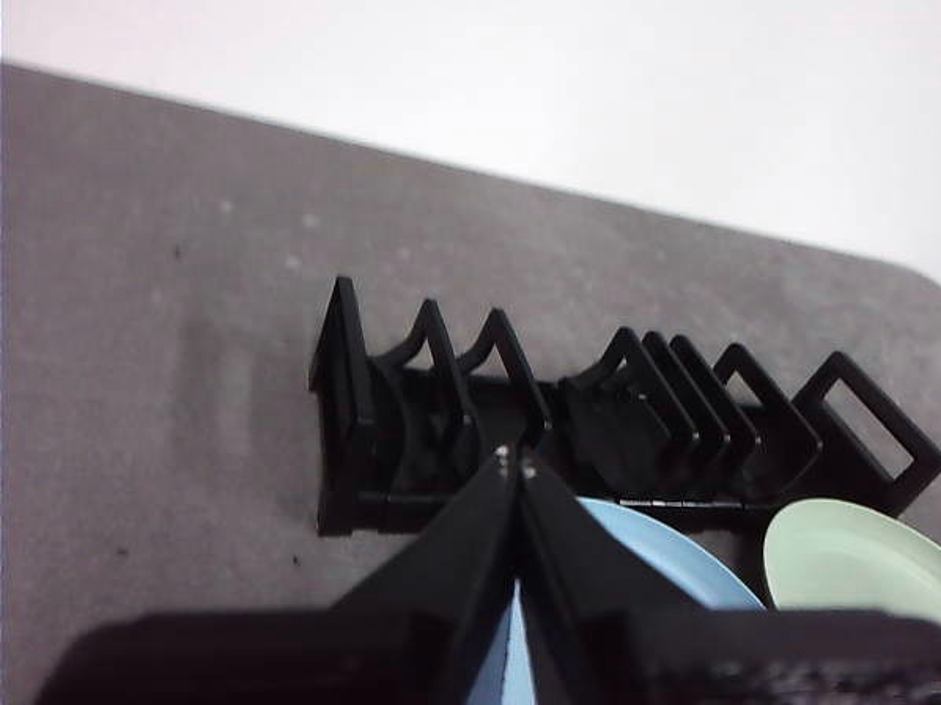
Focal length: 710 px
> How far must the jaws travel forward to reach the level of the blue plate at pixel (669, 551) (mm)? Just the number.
227
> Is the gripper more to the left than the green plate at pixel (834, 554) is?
Yep.
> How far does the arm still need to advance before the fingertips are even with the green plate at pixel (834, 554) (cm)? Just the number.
28
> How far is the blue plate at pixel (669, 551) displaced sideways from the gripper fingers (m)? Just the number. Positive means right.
0.09
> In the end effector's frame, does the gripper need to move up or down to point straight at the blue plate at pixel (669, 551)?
down
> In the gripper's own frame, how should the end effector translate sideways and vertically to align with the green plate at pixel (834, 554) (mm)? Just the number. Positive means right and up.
(208, -233)
